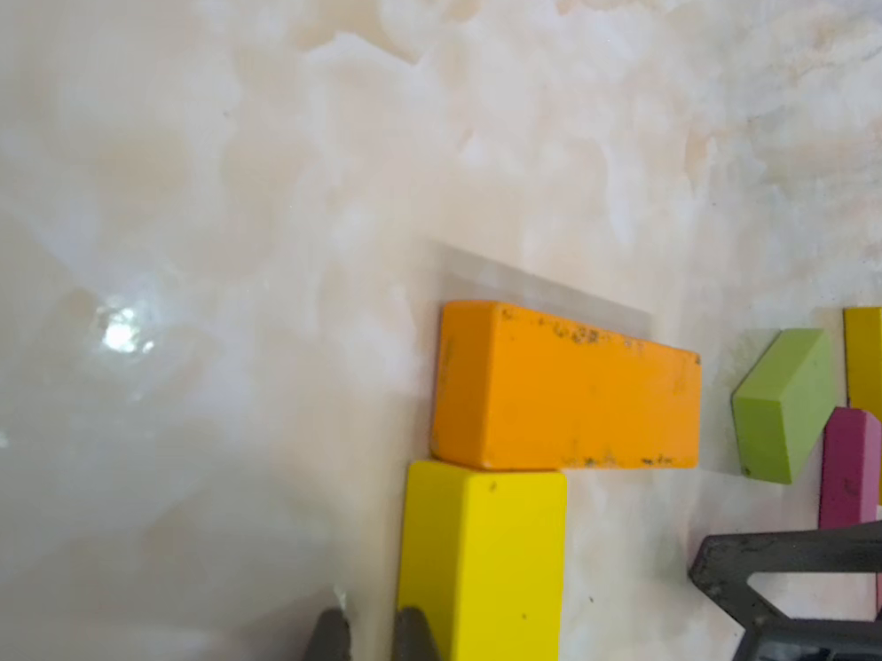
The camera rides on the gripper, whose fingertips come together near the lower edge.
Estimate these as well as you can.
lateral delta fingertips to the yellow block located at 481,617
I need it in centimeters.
1.8 to the right

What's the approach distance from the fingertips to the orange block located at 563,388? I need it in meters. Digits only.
0.036

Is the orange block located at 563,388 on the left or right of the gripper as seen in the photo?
right

